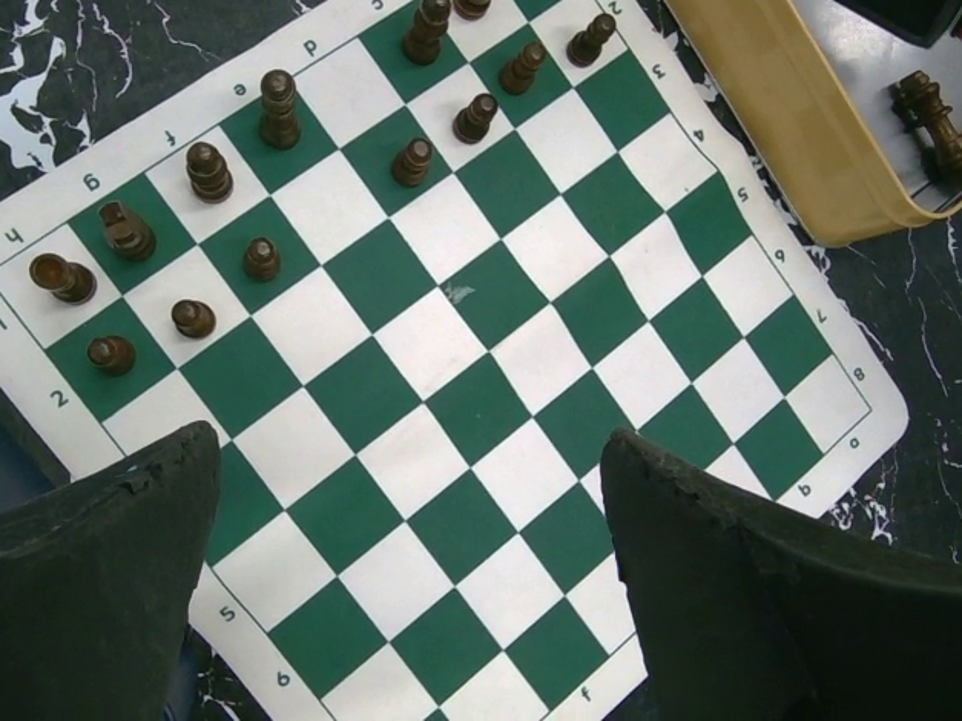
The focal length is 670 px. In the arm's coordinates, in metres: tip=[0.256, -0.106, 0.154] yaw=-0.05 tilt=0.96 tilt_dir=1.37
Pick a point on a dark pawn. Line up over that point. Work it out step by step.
Dark pawn: at (586, 45)
Going straight down, the gripper lands at: (345, 420)
Offset right in the image ≈ 0.108 m
Offset up in the image ≈ 0.173 m
Image right, in the arm's axes = (cos(yaw), sin(yaw)) = (cos(-0.05), sin(-0.05)) = (0.999, -0.050)
Image up, in the arm's axes = (-sin(yaw), cos(yaw)) = (0.050, 0.999)
Move = offset right × image right + offset up × image up = 0.108 × (0.999, -0.050) + 0.173 × (0.050, 0.999) = (0.117, 0.167) m
New position = tip + move = (0.256, -0.106) + (0.117, 0.167) = (0.373, 0.061) m
Length of the move = √(0.117² + 0.167²) = 0.204 m
Lined up before the move (within 0.02 m)? 0.204 ≥ 0.02, so no
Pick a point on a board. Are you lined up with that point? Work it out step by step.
Board: at (514, 307)
Going straight down, the gripper lands at: (345, 420)
Offset right in the image ≈ 0.076 m
Offset up in the image ≈ 0.052 m
Image right, in the arm's axes = (cos(yaw), sin(yaw)) = (cos(-0.05), sin(-0.05)) = (0.999, -0.050)
Image up, in the arm's axes = (-sin(yaw), cos(yaw)) = (0.050, 0.999)
Move = offset right × image right + offset up × image up = 0.076 × (0.999, -0.050) + 0.052 × (0.050, 0.999) = (0.079, 0.048) m
New position = tip + move = (0.256, -0.106) + (0.079, 0.048) = (0.335, -0.058) m
Length of the move = √(0.079² + 0.048²) = 0.092 m
Lined up (within 0.02 m)? 0.092 ≥ 0.02, so no
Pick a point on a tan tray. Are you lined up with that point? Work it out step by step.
Tan tray: at (803, 62)
Going straight down, the gripper lands at: (345, 420)
Offset right in the image ≈ 0.190 m
Offset up in the image ≈ 0.155 m
Image right, in the arm's axes = (cos(yaw), sin(yaw)) = (cos(-0.05), sin(-0.05)) = (0.999, -0.050)
Image up, in the arm's axes = (-sin(yaw), cos(yaw)) = (0.050, 0.999)
Move = offset right × image right + offset up × image up = 0.190 × (0.999, -0.050) + 0.155 × (0.050, 0.999) = (0.198, 0.145) m
New position = tip + move = (0.256, -0.106) + (0.198, 0.145) = (0.454, 0.039) m
Length of the move = √(0.198² + 0.145²) = 0.245 m
Lined up (within 0.02 m)? 0.245 ≥ 0.02, so no
